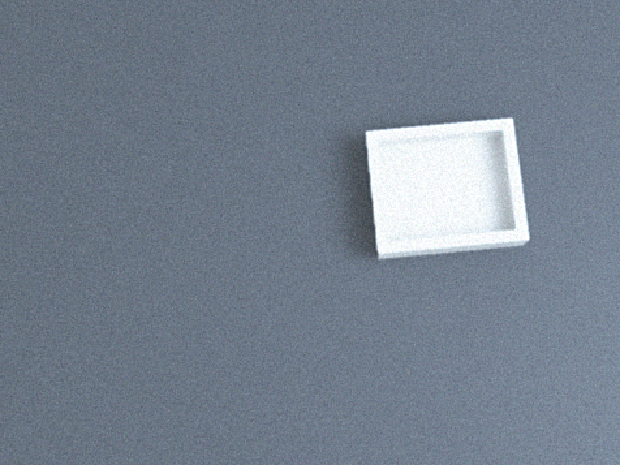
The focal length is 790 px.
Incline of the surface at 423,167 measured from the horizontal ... 0°
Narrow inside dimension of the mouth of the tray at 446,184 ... 2in
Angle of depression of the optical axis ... 77°
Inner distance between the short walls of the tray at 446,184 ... 3in
